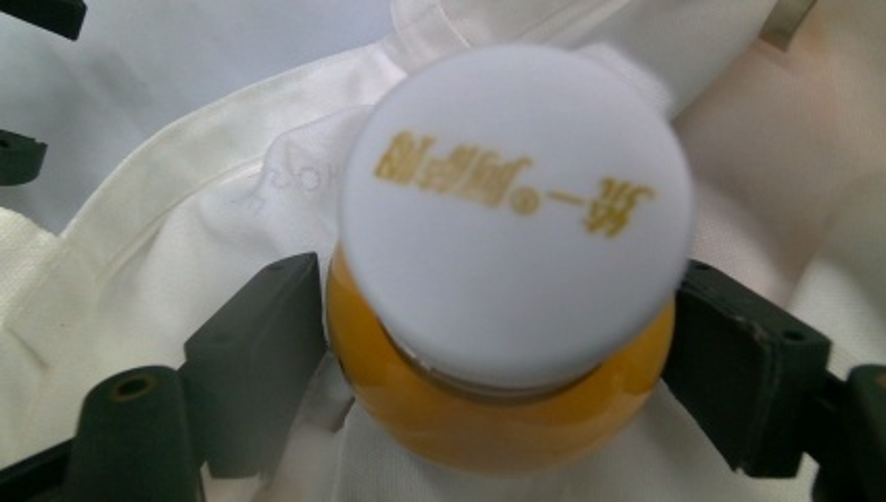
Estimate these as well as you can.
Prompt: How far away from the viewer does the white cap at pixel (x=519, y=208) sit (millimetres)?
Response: 35

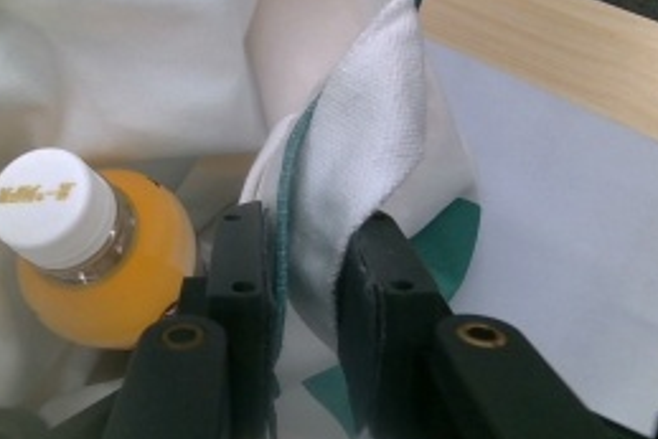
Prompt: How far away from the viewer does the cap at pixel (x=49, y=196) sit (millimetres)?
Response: 143

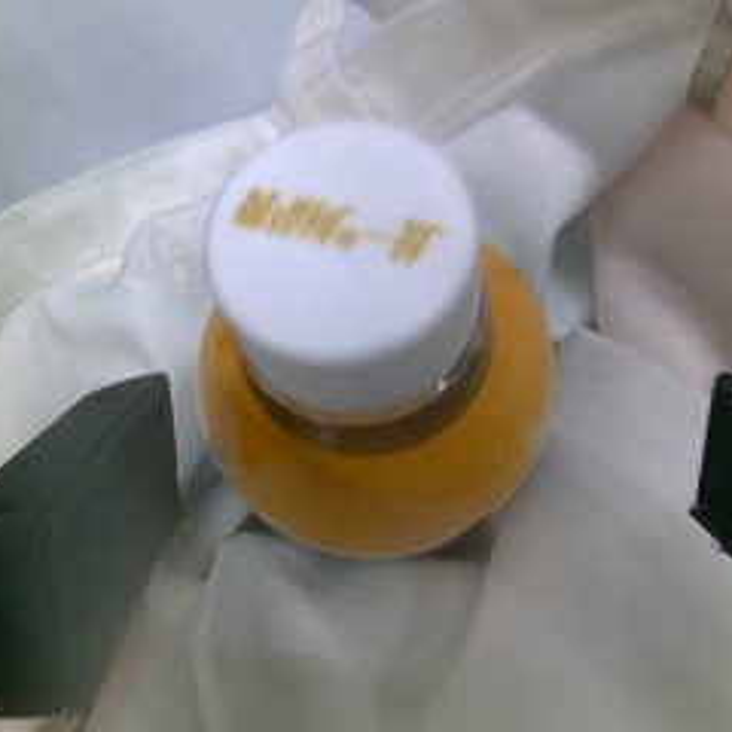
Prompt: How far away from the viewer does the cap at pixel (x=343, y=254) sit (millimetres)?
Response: 67

